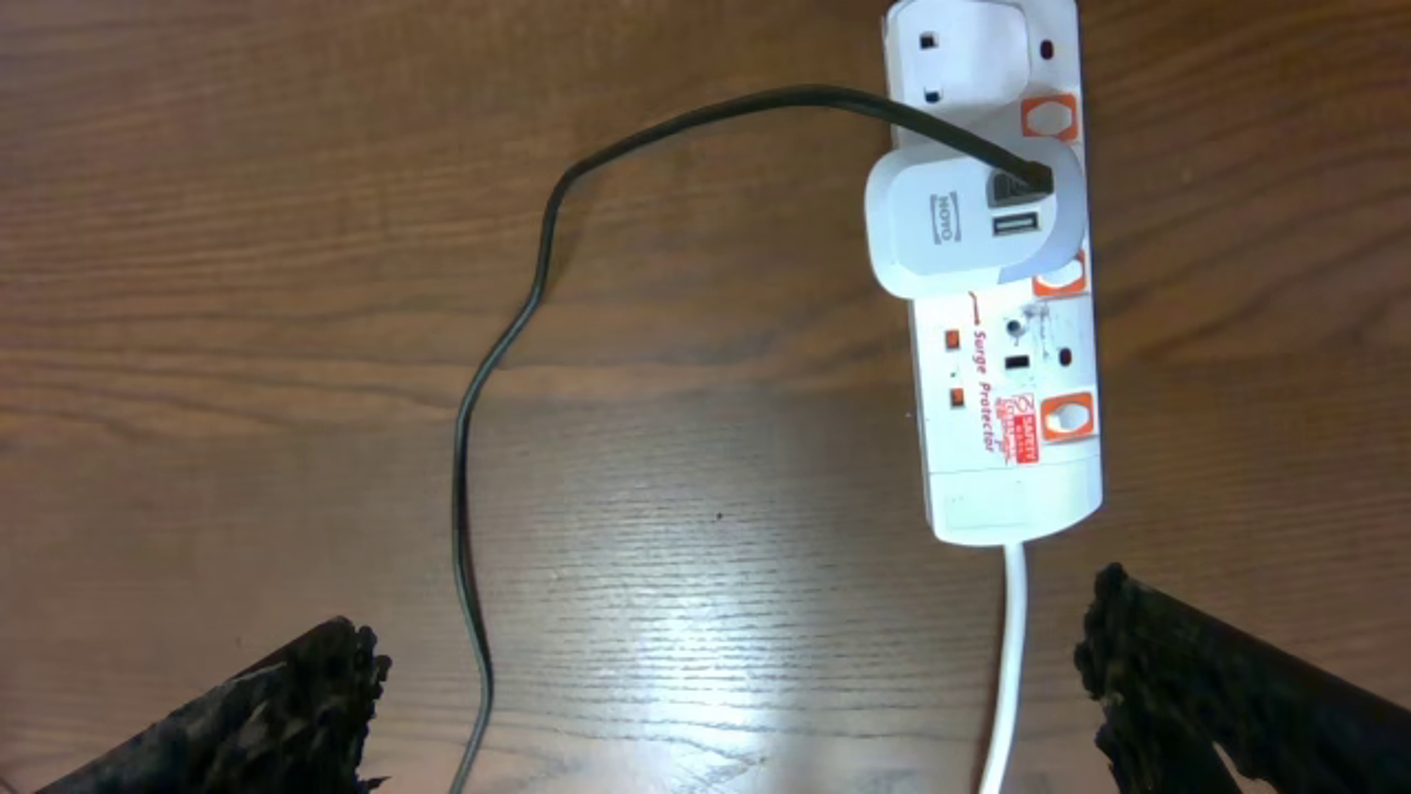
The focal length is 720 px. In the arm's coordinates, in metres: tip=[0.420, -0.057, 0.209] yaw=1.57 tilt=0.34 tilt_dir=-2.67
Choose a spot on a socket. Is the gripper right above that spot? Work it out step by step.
Socket: at (1008, 420)
Spot straight below the gripper: (783, 413)
Offset right in the picture ≈ 0.085 m
Offset up in the picture ≈ 0.004 m
Picture right, in the arm's axes = (cos(yaw), sin(yaw)) = (cos(1.57), sin(1.57)) = (0.001, 1.000)
Picture up, in the arm's axes = (-sin(yaw), cos(yaw)) = (-1.000, 0.001)
Move = offset right × picture right + offset up × picture up = 0.085 × (0.001, 1.000) + 0.004 × (-1.000, 0.001) = (-0.004, 0.085) m
Target = tip + move = (0.420, -0.057) + (-0.004, 0.085) = (0.416, 0.028) m
Length of the move = √((-0.004)² + 0.085²) = 0.085 m
Lined up (within 0.02 m)? 0.085 ≥ 0.02, so no
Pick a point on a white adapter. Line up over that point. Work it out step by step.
White adapter: at (960, 217)
Spot straight below the gripper: (783, 413)
Offset right in the picture ≈ 0.058 m
Offset up in the picture ≈ 0.074 m
Picture right, in the arm's axes = (cos(yaw), sin(yaw)) = (cos(1.57), sin(1.57)) = (0.001, 1.000)
Picture up, in the arm's axes = (-sin(yaw), cos(yaw)) = (-1.000, 0.001)
Move = offset right × picture right + offset up × picture up = 0.058 × (0.001, 1.000) + 0.074 × (-1.000, 0.001) = (-0.074, 0.058) m
Target = tip + move = (0.420, -0.057) + (-0.074, 0.058) = (0.346, 0.001) m
Length of the move = √((-0.074)² + 0.058²) = 0.094 m
Lined up before the move (within 0.02 m)? 0.094 ≥ 0.02, so no
